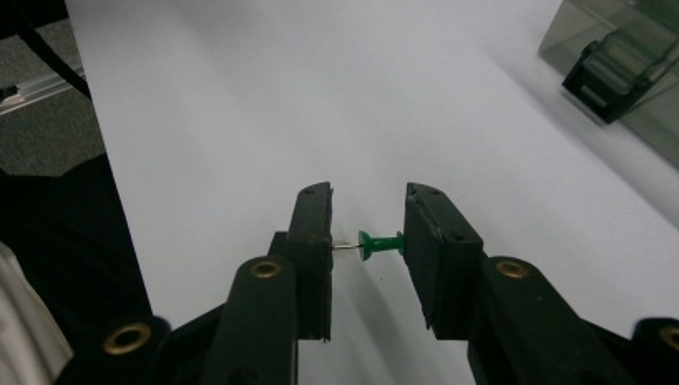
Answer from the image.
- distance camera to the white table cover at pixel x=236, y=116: 17.4 cm.
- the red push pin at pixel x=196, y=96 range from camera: Not in view.
